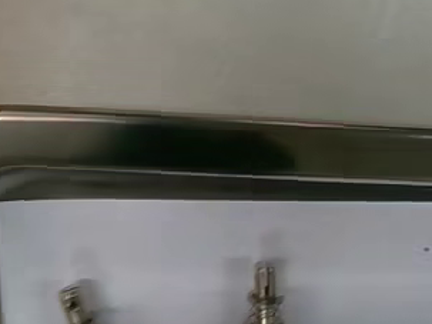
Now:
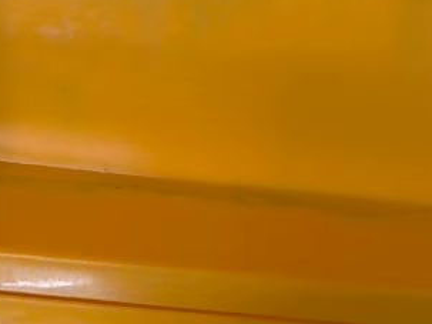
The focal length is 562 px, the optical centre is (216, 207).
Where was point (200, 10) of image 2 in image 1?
out of view
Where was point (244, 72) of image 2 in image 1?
out of view
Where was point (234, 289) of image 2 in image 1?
out of view
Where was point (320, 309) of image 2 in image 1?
out of view
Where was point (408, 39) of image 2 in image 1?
out of view
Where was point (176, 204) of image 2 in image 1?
out of view
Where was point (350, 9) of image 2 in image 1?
out of view
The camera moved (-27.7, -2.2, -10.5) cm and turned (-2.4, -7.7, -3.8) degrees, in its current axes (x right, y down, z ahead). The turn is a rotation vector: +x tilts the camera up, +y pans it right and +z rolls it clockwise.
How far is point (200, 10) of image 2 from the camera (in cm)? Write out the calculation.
In image 1: out of view, so can't triangulate
Depth ≈ 20.8 cm
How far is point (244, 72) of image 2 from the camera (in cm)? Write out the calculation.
In image 1: out of view, so can't triangulate
Depth ≈ 21.7 cm
